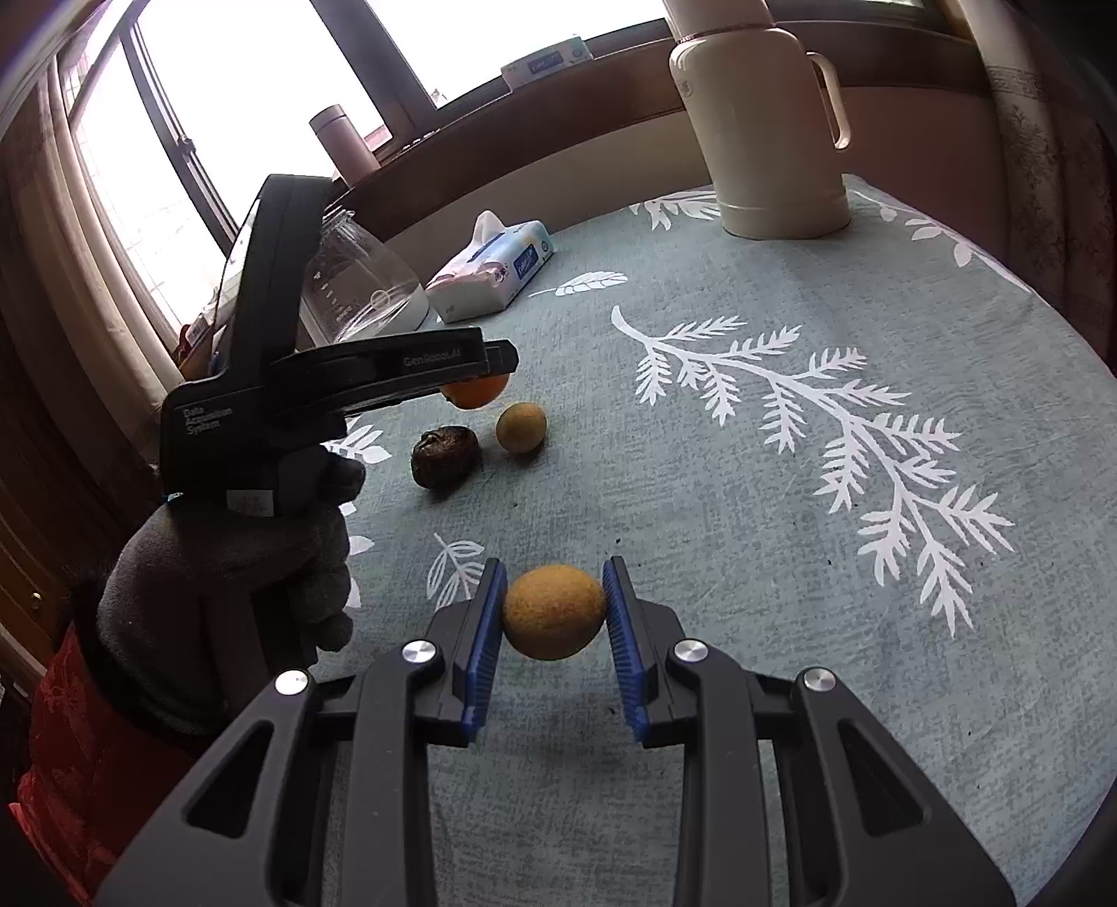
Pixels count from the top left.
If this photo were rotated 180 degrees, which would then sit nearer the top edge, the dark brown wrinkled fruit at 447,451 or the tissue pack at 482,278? the dark brown wrinkled fruit
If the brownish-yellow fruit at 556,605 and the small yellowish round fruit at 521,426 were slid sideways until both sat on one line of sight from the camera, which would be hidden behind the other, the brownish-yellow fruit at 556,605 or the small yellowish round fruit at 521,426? the small yellowish round fruit
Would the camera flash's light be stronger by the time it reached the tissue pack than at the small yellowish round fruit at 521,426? no
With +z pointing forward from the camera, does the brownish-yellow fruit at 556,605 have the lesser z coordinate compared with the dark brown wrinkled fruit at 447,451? yes
